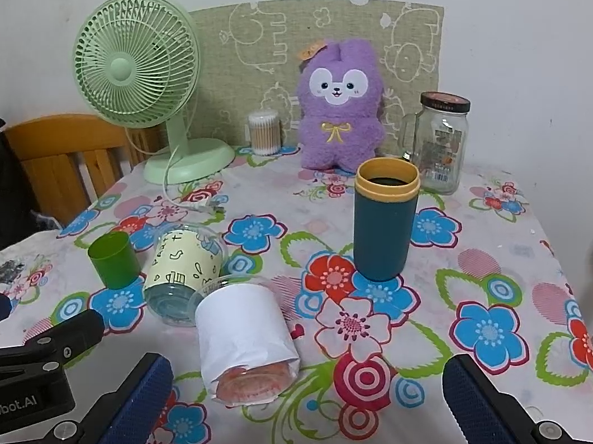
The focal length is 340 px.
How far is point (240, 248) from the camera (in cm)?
39.4
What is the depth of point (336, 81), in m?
0.48
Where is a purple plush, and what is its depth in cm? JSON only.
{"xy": [341, 85], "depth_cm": 47.7}
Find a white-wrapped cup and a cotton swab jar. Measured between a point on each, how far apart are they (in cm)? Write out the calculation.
White-wrapped cup: at (248, 353), depth ≈ 20.9 cm
Cotton swab jar: at (264, 123), depth ≈ 57.4 cm
Offset in the image plane ≈ 30.4 cm
Depth offset = 57.4 - 20.9 = 36.5 cm
Distance = √(offset in the image plane² + depth offset²) = √(30.4² + 36.5²) = 47.5 cm
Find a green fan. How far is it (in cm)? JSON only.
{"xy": [136, 53], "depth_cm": 36.3}
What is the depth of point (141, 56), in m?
0.37
